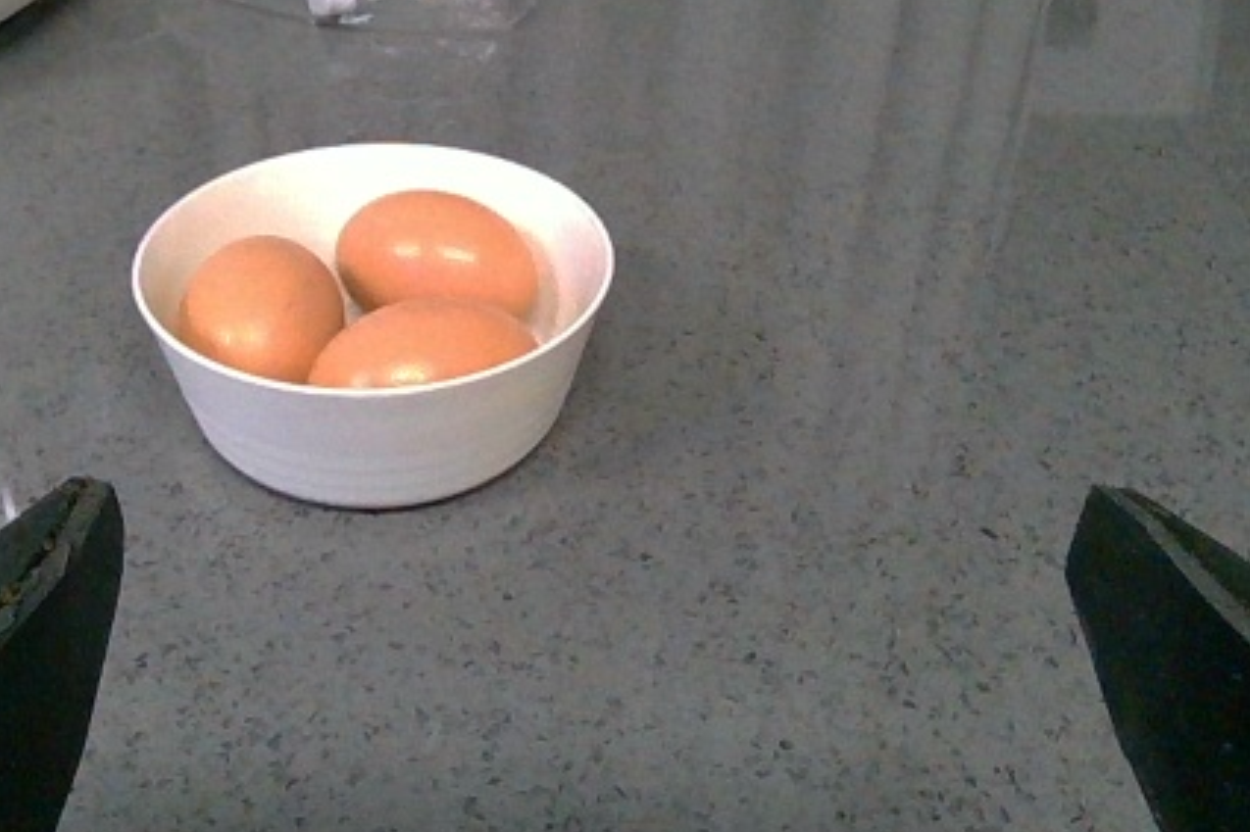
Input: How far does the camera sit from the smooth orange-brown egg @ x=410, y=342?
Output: 26.6cm
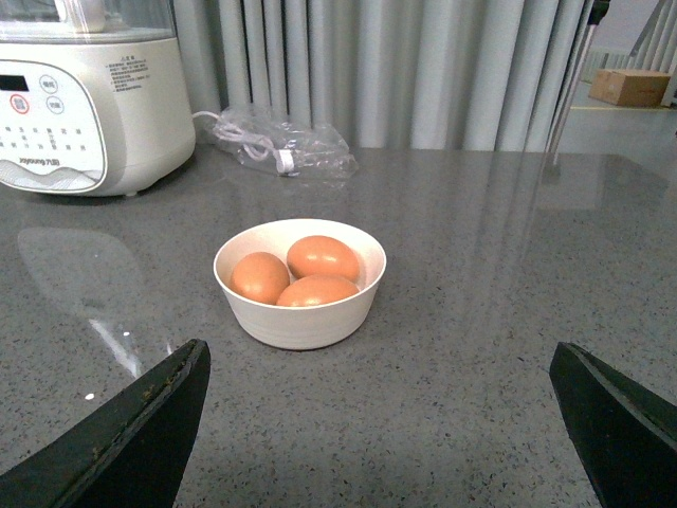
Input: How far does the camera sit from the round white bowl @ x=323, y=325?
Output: 25.9cm
